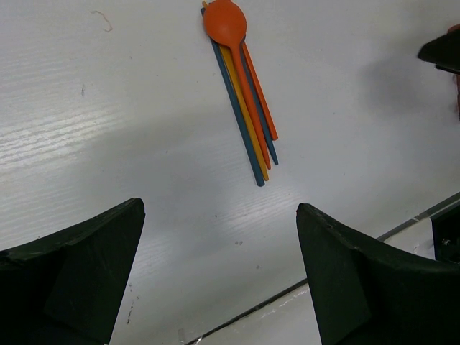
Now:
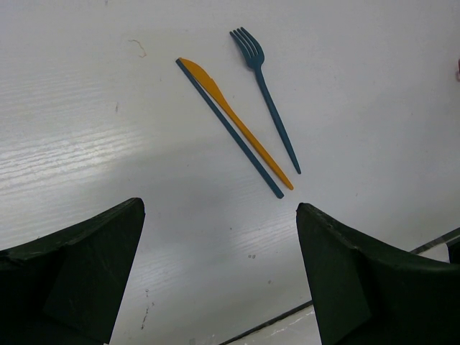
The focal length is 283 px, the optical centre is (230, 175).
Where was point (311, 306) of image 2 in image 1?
[300, 287]
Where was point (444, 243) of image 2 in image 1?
[428, 217]
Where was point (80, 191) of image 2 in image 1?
[49, 185]
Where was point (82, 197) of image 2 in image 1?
[51, 192]
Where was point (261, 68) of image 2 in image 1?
[242, 43]
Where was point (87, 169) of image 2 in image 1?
[54, 161]
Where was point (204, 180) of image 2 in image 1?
[185, 166]
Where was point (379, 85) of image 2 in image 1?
[367, 57]
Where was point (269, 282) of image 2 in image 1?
[258, 267]
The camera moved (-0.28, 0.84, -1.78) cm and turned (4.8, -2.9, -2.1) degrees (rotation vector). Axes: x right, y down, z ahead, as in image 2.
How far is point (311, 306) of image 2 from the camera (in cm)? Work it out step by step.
In image 1: (300, 287)
Lens distortion: small
With the camera's turn undone = (300, 287) rotated by (-4.8, 2.9, 2.1) degrees = (314, 320)
Parallax in y = 320 - 306 = 14 px
Pixels from centre = 320 - 175 = 145 px
Depth = (focal length * move down - pixels from centre * move ahead) / parallax = (283 * 0.84 - 145 * (-1.78)) / 14 = (237.72 - (-258.1)) / 14 = 495.82 / 14 = 35.4 cm
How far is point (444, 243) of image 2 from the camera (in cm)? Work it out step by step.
In image 1: (428, 217)
Lens distortion: small
With the camera's turn undone = (428, 217) rotated by (-4.8, 2.9, 2.1) degrees = (452, 252)
Parallax in y = 252 - 243 = 9 px, too small to triangulate
Depth by eye ≈ 43.0 cm
